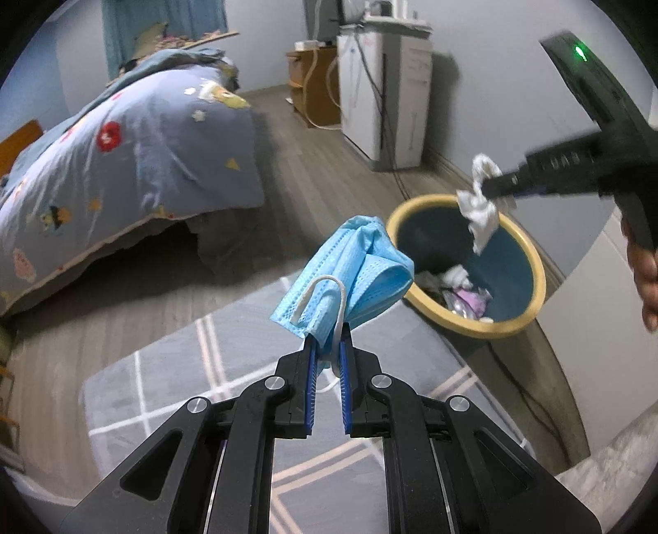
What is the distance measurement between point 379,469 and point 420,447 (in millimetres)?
210

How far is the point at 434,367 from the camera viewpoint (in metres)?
0.25

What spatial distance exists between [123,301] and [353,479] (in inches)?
31.65

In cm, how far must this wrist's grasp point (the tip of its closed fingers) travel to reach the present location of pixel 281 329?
17.9

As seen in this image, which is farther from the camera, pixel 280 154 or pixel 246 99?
pixel 246 99

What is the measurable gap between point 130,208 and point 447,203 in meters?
0.69

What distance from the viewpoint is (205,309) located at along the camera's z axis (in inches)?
23.03

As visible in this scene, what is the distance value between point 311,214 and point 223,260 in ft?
1.02

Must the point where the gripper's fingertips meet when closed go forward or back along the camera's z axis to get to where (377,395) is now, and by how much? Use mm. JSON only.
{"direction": "back", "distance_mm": 59}

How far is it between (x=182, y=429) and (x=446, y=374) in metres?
0.27

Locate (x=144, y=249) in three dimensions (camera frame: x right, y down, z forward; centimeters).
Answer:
(-67.1, -7.9, 73.9)

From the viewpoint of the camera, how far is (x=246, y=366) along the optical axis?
10.55 inches

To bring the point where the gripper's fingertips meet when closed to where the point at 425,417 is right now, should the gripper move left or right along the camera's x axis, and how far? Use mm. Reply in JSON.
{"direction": "right", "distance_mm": 30}

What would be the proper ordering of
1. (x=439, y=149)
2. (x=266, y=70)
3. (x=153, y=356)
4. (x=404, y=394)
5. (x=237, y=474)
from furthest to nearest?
(x=266, y=70) > (x=439, y=149) > (x=153, y=356) > (x=404, y=394) > (x=237, y=474)

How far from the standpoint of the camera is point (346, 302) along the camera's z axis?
0.354ft

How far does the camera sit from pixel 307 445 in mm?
211

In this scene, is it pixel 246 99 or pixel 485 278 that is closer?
pixel 485 278

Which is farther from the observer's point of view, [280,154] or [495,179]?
[280,154]

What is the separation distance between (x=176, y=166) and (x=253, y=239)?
341 mm

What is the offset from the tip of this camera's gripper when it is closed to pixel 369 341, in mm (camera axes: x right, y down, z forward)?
(45, 45, 148)

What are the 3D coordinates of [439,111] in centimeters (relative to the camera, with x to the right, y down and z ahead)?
(43.7, -63.1, 78.6)

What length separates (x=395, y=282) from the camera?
0.12 meters

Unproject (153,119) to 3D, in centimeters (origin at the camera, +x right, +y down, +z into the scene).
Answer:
(-38.1, -32.8, 37.1)

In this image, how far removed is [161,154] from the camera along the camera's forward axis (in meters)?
0.41

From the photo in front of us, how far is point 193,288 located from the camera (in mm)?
627

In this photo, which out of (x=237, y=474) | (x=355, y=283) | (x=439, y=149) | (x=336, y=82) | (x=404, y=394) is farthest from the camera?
(x=336, y=82)

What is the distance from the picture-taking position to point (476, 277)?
1.477ft
